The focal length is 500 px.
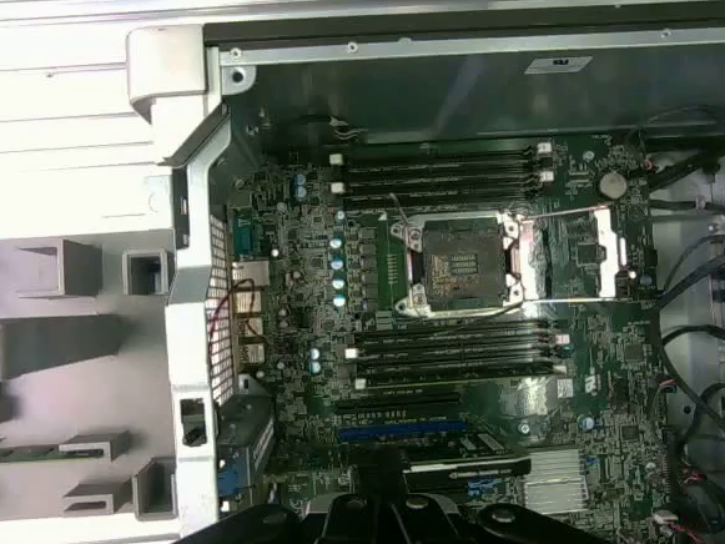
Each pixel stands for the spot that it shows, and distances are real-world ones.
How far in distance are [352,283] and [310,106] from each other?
130 mm

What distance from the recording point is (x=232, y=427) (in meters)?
0.271

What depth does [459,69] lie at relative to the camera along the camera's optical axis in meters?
0.245

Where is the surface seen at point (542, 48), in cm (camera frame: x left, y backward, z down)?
(-7.9, -22.0, -9.8)

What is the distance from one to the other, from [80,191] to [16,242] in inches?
2.35

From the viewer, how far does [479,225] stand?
364 mm

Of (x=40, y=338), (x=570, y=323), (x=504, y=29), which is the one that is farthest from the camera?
(x=570, y=323)

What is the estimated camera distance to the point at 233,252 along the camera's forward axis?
1.117ft

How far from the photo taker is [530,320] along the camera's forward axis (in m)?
0.362

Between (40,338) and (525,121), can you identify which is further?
(525,121)

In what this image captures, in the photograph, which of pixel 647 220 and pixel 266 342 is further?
pixel 647 220

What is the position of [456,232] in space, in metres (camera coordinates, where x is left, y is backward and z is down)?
(-0.068, -0.362, -0.028)

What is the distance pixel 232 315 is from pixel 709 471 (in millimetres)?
372

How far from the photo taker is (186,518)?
0.198 meters

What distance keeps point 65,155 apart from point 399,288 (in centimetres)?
27.5

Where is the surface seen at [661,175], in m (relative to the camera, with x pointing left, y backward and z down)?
(-0.229, -0.384, -0.074)

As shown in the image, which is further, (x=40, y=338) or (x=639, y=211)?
(x=639, y=211)

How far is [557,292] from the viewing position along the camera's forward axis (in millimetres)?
367

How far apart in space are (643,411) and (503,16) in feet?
0.974

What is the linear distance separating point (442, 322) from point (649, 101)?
19.6 cm

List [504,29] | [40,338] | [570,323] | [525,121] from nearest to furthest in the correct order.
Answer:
[504,29]
[40,338]
[525,121]
[570,323]

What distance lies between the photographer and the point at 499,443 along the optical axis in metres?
0.309

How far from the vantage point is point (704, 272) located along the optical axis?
12.55 inches
